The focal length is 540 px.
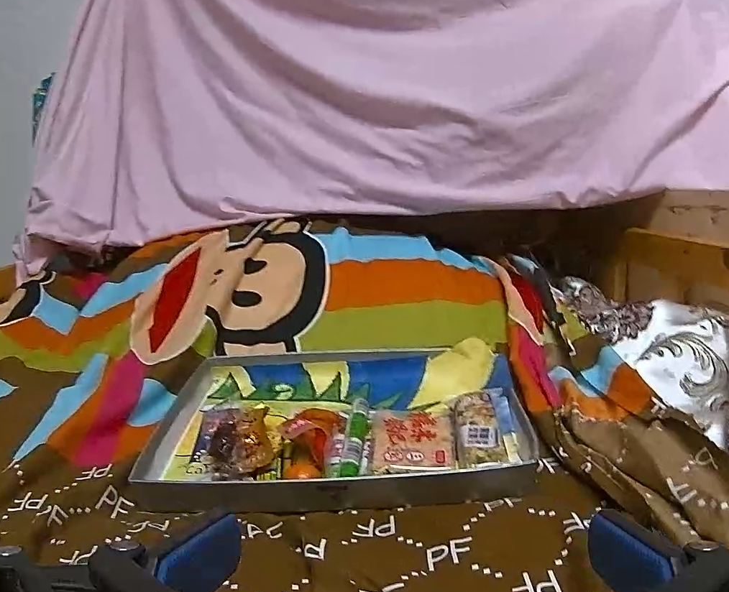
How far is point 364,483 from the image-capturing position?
0.386 meters

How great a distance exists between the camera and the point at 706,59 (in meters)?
0.670

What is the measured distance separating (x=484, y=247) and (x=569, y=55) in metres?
0.357

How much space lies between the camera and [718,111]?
2.169 ft

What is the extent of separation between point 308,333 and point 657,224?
0.530 meters

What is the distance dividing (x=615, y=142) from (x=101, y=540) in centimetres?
80.4

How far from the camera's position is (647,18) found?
689 millimetres

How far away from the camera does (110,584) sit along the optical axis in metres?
0.070

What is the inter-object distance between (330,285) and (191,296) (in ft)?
0.625

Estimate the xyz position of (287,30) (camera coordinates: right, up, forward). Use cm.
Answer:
(-15.0, 49.5, 90.4)

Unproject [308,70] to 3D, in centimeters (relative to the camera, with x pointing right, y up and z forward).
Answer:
(-10.2, 39.5, 87.8)

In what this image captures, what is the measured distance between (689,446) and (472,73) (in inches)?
25.64

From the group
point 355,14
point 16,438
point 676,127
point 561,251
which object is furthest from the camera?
point 561,251

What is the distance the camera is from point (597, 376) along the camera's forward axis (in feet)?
1.719

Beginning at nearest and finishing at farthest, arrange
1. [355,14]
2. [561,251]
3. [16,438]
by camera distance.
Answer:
[16,438]
[355,14]
[561,251]

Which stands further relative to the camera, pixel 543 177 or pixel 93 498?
pixel 543 177

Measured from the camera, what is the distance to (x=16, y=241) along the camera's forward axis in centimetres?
91.9

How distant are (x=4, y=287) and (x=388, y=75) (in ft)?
2.505

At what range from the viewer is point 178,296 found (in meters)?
0.706

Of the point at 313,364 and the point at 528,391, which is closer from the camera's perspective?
the point at 528,391

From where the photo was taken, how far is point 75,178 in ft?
3.018

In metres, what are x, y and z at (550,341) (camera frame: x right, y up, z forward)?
(0.227, -0.052, 0.630)

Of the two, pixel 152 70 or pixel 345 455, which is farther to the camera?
pixel 152 70
